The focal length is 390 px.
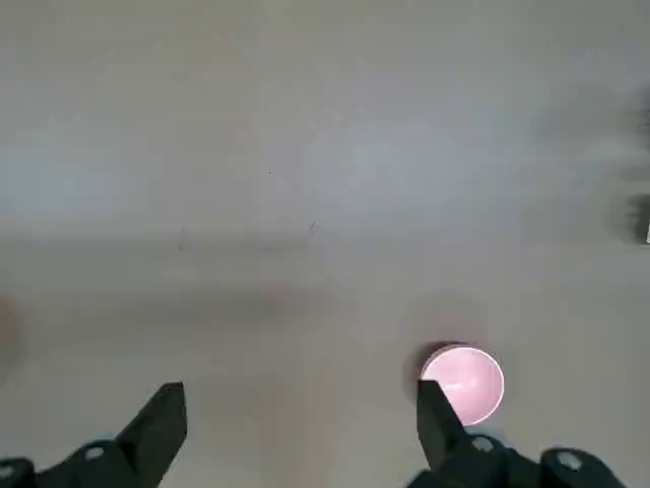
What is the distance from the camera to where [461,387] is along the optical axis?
60.3cm

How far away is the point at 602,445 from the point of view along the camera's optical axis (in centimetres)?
62.9

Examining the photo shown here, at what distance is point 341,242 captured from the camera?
1.933 ft

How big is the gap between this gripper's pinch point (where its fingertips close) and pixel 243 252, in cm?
45.2

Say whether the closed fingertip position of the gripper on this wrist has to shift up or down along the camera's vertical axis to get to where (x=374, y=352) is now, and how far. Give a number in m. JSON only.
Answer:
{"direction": "down", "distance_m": 0.110}

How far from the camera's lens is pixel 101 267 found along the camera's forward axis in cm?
59.1

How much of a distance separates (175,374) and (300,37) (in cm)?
53.8

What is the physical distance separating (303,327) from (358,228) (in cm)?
17.4

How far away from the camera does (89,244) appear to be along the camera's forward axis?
586 millimetres

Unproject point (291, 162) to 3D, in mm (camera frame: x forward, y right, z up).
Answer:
(575, -50, 122)

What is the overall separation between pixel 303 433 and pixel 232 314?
0.223 m

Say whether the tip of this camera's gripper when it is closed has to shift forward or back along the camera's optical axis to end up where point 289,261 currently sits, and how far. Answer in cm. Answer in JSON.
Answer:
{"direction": "forward", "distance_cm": 43.6}

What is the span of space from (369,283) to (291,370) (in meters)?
0.182

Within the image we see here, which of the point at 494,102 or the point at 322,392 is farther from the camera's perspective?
the point at 322,392

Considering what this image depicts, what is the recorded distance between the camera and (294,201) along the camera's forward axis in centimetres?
58.1

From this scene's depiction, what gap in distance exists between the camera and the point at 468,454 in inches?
3.65

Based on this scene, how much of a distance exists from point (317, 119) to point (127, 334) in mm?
436

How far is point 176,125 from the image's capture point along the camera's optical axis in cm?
56.7

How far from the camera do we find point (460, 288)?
23.56 inches

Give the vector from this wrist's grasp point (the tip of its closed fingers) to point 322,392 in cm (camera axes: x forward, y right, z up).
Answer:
(46.1, 0.2, -17.6)

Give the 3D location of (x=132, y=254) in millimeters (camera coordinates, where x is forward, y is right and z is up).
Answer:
(589, -292, -13)

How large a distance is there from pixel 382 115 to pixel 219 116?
0.770 feet

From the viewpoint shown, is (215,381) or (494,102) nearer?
(494,102)

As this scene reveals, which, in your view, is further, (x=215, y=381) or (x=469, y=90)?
(x=215, y=381)

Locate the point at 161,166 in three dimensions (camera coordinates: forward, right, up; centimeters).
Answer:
(57.4, -24.1, 11.6)
